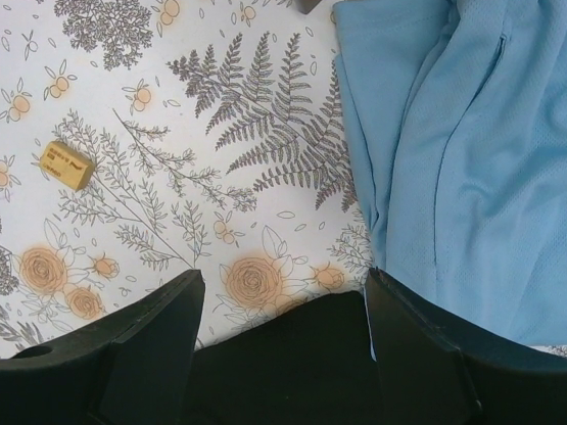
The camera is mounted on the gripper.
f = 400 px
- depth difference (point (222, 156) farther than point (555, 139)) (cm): 5.9
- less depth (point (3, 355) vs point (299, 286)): point (299, 286)
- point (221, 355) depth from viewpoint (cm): 30.3
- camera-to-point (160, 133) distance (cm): 28.4
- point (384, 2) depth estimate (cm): 24.4
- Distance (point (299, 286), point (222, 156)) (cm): 10.8
